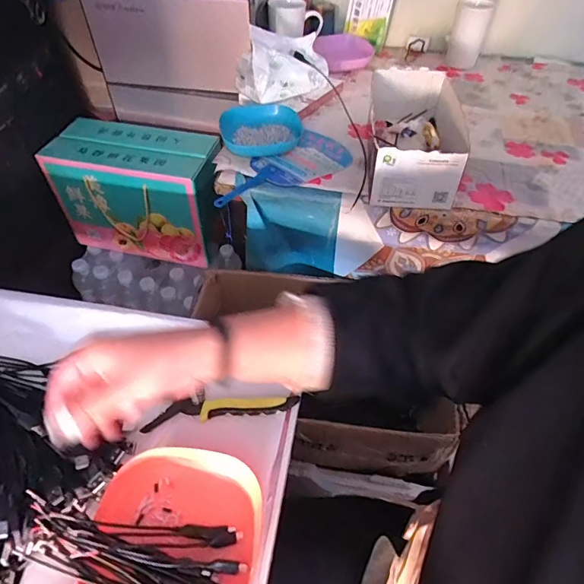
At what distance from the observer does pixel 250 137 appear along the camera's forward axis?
0.739 metres

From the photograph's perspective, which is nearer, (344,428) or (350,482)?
(344,428)

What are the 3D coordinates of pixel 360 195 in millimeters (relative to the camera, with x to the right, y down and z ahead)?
(106, -150, 657)

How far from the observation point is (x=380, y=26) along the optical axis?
0.905 metres

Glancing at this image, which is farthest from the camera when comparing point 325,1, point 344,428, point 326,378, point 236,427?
point 325,1

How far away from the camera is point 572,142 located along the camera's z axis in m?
0.744

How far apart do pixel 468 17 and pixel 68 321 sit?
988 mm

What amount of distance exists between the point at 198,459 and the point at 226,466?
28mm

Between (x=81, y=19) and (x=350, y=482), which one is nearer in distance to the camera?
(x=350, y=482)

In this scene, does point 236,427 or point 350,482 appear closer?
point 236,427

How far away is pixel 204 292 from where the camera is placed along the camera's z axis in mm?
817

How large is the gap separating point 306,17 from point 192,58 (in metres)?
0.266

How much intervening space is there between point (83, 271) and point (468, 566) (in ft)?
3.110

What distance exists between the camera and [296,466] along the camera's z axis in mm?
696

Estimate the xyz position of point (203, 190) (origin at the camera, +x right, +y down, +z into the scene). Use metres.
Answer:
(-0.177, -0.203, 0.850)

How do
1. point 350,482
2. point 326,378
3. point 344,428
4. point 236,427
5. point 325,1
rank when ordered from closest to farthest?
point 326,378 < point 236,427 < point 344,428 < point 350,482 < point 325,1

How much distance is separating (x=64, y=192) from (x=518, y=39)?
3.578ft

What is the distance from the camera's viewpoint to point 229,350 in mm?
343

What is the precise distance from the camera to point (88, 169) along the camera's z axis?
2.680 feet

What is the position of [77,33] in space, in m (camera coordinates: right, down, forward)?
(-0.410, -0.494, 0.815)

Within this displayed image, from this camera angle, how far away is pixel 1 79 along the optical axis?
740 mm

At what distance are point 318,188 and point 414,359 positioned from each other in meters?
0.386

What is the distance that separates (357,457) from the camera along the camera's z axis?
2.170 ft
